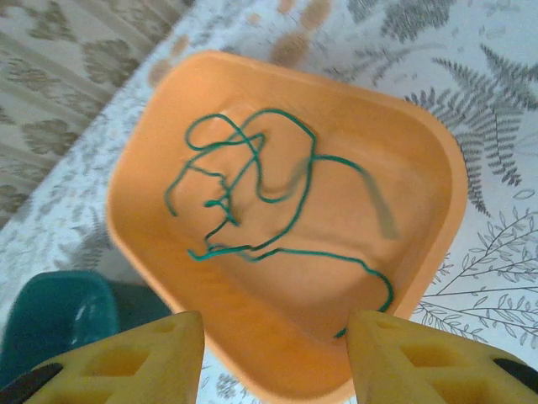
Where is the teal bin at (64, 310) left-right relative to the gripper fingers, and how far? Left: 8.4 inches
Measure the gap from the fingertips to the shallow orange plastic tray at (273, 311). 5.8 inches
How far ahead, along the approach direction, is the teal bin from the gripper fingers? 7.4 inches
